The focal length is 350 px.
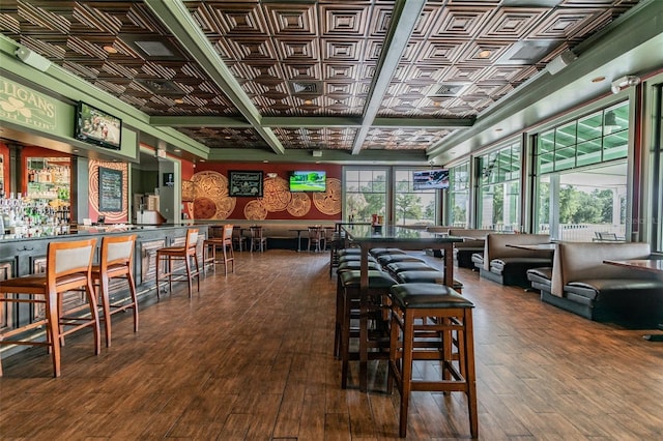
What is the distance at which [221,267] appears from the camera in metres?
7.79

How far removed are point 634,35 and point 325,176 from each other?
30.7 feet

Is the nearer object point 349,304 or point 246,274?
point 349,304

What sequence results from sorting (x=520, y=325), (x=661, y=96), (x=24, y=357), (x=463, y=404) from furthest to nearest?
1. (x=661, y=96)
2. (x=520, y=325)
3. (x=24, y=357)
4. (x=463, y=404)

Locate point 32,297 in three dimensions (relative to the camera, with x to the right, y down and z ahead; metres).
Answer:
(-2.66, 0.69, 3.08)

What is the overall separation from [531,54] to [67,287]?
594 centimetres

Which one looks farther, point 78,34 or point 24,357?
point 78,34

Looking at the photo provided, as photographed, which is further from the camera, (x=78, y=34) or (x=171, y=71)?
(x=171, y=71)

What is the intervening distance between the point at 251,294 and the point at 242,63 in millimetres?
3408

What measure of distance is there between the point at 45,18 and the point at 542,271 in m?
7.11

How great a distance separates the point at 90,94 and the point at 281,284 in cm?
462

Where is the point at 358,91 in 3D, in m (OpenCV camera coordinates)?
(0.49, -2.31, 6.18)

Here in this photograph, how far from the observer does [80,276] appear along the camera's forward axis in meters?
2.84

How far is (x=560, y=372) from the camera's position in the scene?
2.63m

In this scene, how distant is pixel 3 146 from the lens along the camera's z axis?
25.3 feet

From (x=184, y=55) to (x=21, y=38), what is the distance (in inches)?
75.3

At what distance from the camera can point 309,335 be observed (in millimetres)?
3396

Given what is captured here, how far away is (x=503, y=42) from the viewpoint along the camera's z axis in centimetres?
442

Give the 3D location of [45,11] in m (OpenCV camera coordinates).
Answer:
(-3.13, -2.28, 3.78)

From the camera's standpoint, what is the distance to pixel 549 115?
21.2ft

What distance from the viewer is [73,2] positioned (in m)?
3.62

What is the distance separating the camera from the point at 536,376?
2.56 meters

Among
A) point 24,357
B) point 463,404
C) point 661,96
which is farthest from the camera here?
point 661,96
